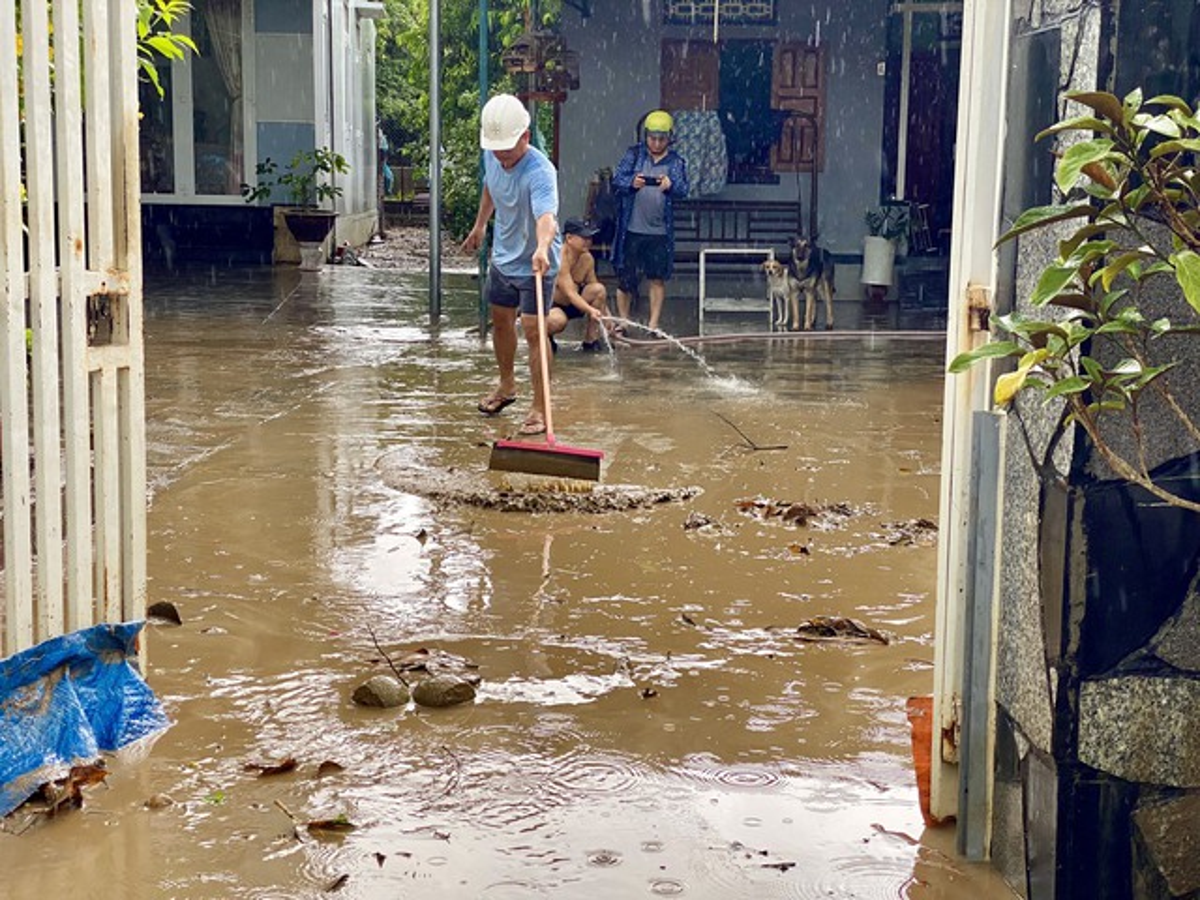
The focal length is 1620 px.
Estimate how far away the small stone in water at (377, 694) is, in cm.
482.8
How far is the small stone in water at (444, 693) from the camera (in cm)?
485.5
